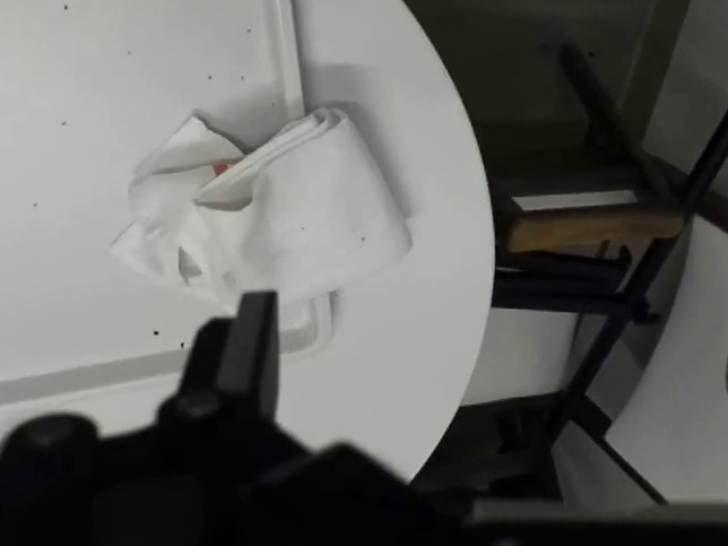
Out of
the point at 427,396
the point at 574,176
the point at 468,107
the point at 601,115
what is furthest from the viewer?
the point at 468,107

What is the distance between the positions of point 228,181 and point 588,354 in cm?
88.6

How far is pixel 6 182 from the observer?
1.951 feet

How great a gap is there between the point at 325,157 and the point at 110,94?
15.7 centimetres

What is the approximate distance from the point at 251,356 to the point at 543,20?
1414 mm

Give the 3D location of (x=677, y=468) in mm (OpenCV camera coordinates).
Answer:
(435, 271, 1179)

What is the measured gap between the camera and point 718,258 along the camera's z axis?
3.571 feet

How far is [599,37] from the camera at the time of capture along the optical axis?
1471mm

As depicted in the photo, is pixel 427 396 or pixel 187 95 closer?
pixel 187 95

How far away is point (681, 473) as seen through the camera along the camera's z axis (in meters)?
1.168

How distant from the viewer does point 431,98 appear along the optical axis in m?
0.633

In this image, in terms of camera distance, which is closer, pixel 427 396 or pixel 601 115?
pixel 427 396

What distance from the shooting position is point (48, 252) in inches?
25.05

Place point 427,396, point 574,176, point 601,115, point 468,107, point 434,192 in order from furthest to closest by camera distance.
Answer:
1. point 468,107
2. point 601,115
3. point 574,176
4. point 427,396
5. point 434,192

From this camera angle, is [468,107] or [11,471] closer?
[11,471]

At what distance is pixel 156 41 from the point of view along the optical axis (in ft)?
1.828

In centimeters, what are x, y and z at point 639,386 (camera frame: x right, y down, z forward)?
(41.0, 16.8, 125.8)

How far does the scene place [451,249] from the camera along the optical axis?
0.721m

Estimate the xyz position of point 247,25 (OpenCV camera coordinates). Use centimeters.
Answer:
(-8.1, -17.2, 56.5)

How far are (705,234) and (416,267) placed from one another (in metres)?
0.559

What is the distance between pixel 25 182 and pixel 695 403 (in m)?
0.913

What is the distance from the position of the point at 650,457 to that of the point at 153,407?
79.1cm

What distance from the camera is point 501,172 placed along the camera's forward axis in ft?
3.348
